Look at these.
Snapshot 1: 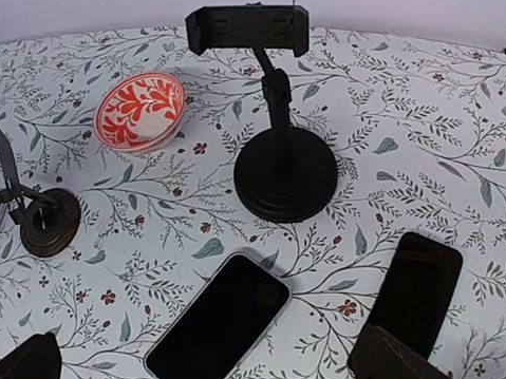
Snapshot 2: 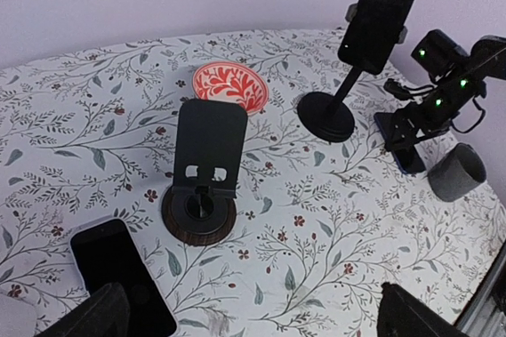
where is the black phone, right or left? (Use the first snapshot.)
Right.
